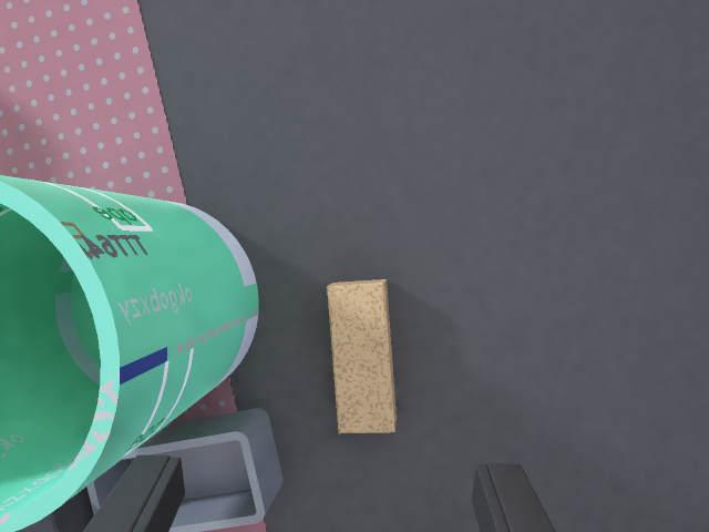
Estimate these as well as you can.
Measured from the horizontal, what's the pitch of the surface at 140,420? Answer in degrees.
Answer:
90
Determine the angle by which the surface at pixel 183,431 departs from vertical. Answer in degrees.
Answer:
0
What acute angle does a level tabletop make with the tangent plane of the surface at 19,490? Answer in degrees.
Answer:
90
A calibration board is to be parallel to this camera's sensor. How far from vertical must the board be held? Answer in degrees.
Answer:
82
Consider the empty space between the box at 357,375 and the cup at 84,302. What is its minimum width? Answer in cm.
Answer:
3.1
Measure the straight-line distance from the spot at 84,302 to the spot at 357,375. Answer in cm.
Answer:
11.7
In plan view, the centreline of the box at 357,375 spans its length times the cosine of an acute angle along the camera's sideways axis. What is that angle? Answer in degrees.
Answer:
86
